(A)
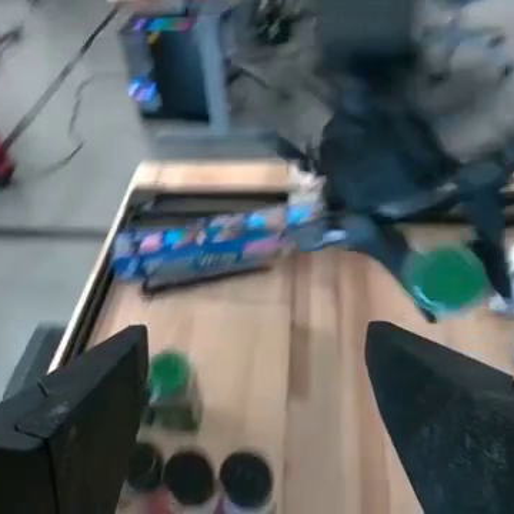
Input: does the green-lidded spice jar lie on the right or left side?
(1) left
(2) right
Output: 1
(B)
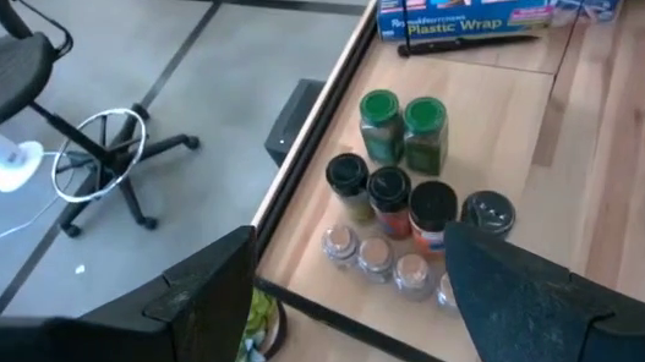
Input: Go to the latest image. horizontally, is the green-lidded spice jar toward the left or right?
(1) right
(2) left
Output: 1
